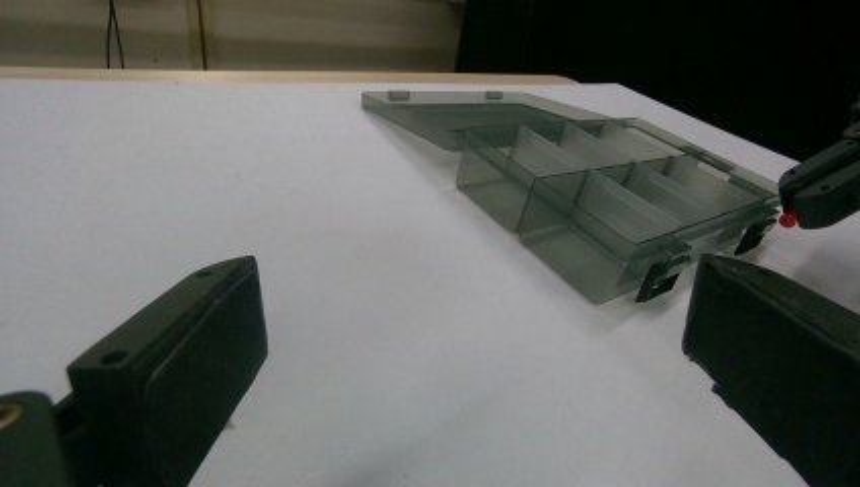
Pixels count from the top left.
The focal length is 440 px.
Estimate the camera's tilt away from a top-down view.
around 55 deg

